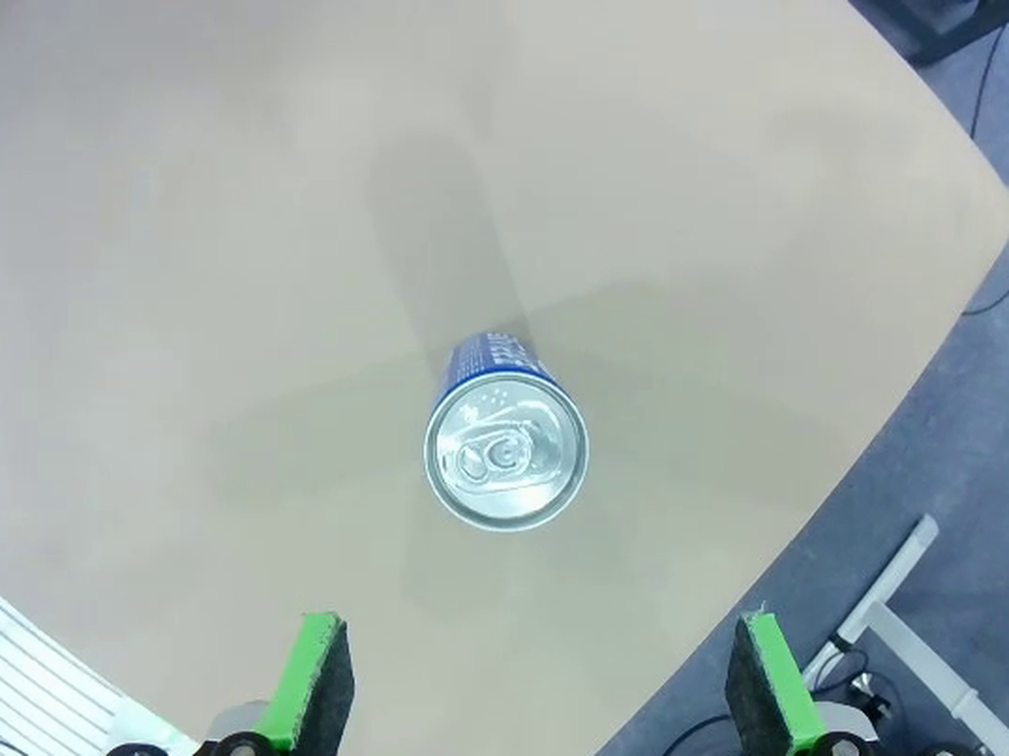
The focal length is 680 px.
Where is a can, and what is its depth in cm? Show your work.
Position in the image: (507, 439)
Edge pixels: (434, 410), (585, 461)
Apparent size = sqrt((585 - 434)^2 + (461 - 410)^2) = 159 px
Physical size: about 5.0 cm
Depth = focal length * physical size / apparent size = 680 * 5.0 / 159 = 21.4 cm
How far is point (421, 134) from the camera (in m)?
0.30
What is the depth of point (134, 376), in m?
0.31
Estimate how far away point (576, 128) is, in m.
0.31
